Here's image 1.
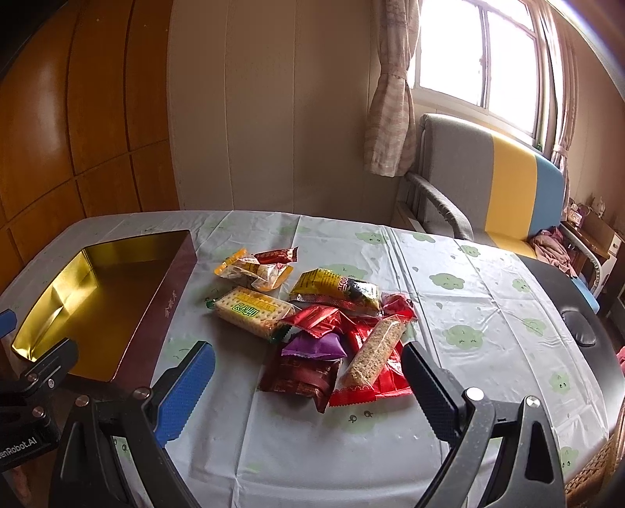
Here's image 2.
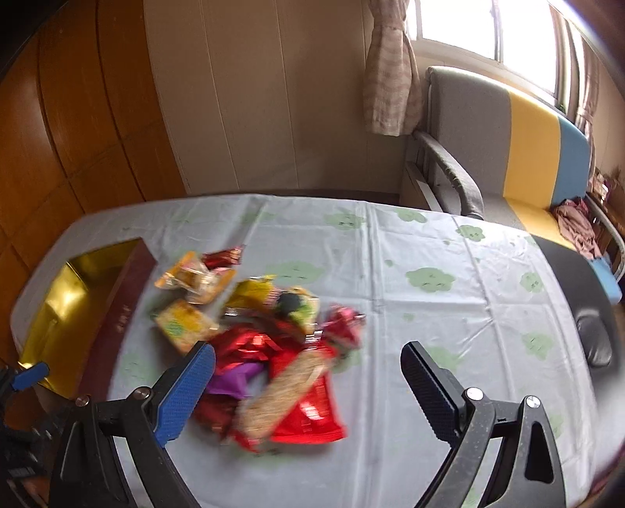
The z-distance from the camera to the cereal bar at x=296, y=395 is 17.3 centimeters.
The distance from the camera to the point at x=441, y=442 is 15.7 centimeters.
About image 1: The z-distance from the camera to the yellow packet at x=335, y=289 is 28.3 centimeters.
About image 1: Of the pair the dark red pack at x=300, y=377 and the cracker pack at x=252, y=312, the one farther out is the cracker pack.
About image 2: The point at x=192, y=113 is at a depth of 106.1 centimeters.
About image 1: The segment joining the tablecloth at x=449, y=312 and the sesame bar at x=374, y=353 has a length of 17.9 centimeters.
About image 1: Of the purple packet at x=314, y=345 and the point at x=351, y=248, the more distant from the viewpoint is the point at x=351, y=248.
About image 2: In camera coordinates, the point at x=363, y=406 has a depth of 19.5 centimeters.
